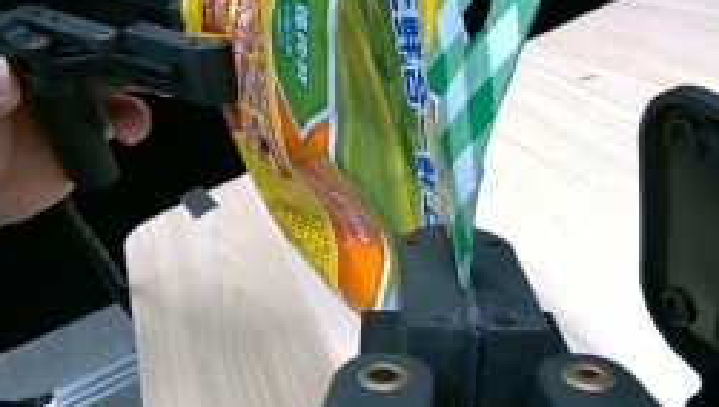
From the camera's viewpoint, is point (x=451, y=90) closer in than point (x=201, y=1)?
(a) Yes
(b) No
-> (a) Yes
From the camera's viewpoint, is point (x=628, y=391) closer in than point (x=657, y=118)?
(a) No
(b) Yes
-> (b) Yes
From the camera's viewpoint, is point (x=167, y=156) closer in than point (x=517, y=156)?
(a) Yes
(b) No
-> (b) No
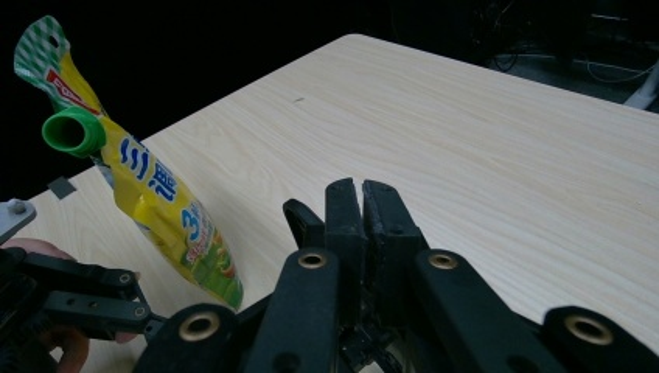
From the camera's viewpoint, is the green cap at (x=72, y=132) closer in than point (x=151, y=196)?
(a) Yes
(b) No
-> (a) Yes
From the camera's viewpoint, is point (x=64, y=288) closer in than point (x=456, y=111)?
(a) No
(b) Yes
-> (b) Yes
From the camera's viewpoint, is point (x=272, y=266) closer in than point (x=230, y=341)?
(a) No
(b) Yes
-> (a) No
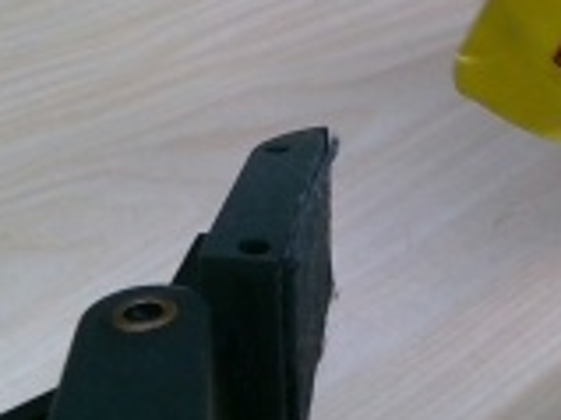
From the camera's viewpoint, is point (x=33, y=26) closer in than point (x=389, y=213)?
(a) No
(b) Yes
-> (a) No
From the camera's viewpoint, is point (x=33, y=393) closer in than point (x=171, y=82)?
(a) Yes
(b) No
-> (a) Yes
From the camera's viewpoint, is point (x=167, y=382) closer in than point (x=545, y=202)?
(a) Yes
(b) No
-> (a) Yes
